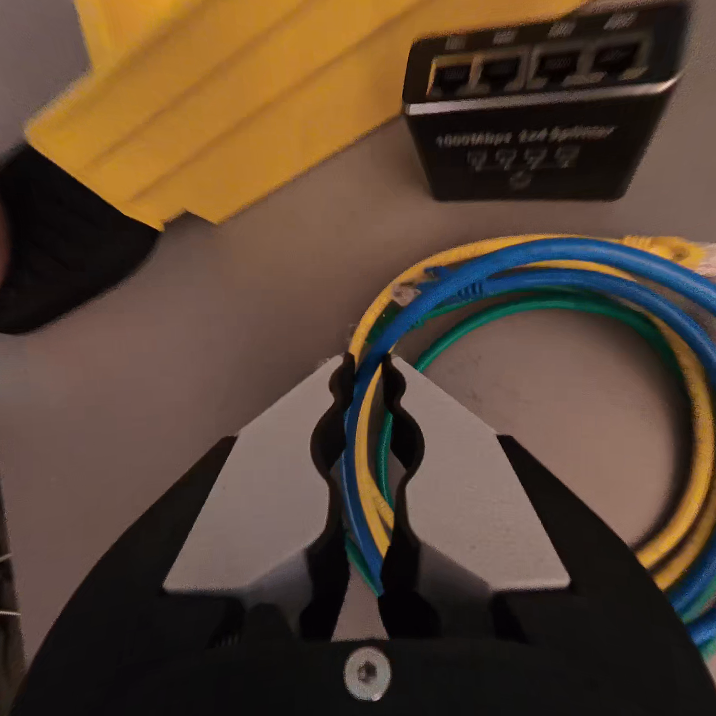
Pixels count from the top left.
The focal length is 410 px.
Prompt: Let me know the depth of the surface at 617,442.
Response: 16.2 centimetres from the camera.

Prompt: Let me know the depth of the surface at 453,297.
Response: 17.2 centimetres from the camera.

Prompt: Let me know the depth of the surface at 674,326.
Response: 14.2 centimetres from the camera.

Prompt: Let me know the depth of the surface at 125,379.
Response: 27.2 centimetres from the camera.

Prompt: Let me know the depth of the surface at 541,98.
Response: 13.3 centimetres from the camera.

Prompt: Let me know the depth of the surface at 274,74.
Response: 17.3 centimetres from the camera.

